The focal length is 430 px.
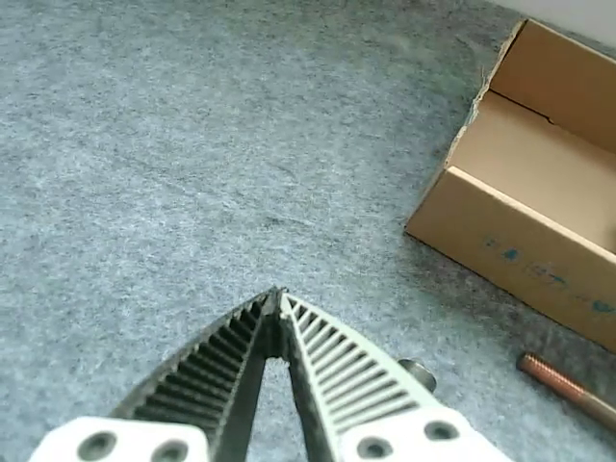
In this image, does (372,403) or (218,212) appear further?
(218,212)

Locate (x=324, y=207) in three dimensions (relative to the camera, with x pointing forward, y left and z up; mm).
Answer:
(228, -9, 13)

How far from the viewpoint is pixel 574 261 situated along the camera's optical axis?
0.597 ft

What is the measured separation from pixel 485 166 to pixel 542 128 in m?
0.062

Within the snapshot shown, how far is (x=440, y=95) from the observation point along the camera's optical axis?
0.292 metres

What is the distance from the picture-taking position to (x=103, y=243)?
7.77 inches

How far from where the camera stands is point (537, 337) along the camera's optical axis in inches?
8.16

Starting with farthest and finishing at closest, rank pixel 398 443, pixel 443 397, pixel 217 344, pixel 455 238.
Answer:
pixel 455 238 > pixel 443 397 > pixel 217 344 > pixel 398 443

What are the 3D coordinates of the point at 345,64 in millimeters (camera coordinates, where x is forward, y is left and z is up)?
(293, -25, 112)

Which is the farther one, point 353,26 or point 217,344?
point 353,26

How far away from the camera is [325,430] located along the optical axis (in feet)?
0.266

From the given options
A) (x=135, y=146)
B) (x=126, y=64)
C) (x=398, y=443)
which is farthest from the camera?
(x=126, y=64)

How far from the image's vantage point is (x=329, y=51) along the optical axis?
298mm

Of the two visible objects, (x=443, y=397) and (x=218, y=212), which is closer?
(x=443, y=397)

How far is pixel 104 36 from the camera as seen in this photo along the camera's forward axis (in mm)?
270

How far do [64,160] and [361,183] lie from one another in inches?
6.01

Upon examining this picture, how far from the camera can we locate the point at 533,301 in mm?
212

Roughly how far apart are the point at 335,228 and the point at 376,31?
0.179 meters

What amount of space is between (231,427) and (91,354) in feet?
0.369

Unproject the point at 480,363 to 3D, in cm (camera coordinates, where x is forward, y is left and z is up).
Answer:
(19.5, -7.7, -5.9)

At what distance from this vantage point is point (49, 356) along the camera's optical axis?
0.169m

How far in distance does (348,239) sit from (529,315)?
0.096 metres

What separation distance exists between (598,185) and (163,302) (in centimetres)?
26.0
